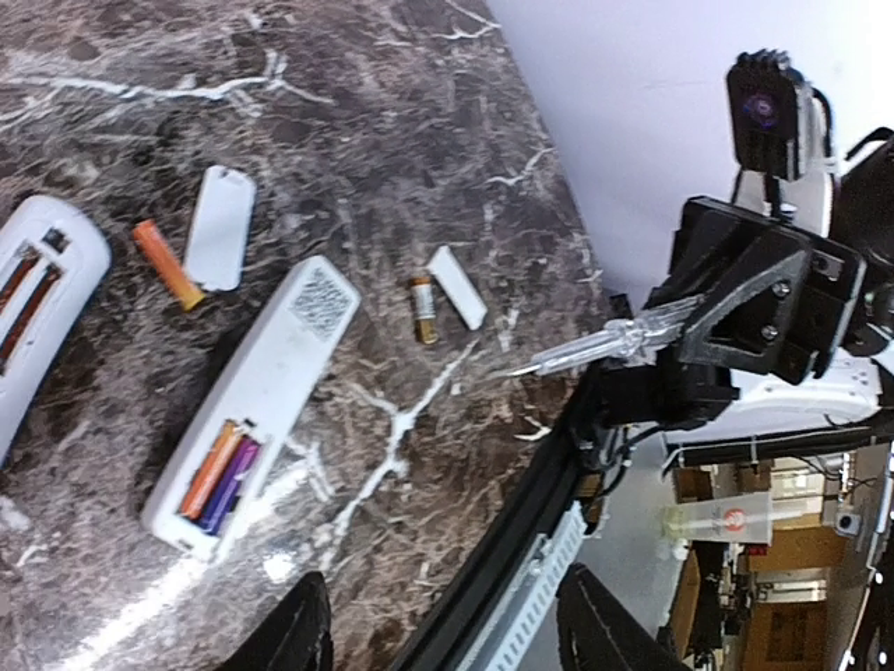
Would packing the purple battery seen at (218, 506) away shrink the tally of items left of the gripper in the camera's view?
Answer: Yes
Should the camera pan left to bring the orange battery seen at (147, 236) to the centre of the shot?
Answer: Yes
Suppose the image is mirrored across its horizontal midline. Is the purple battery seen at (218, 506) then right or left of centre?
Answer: Left
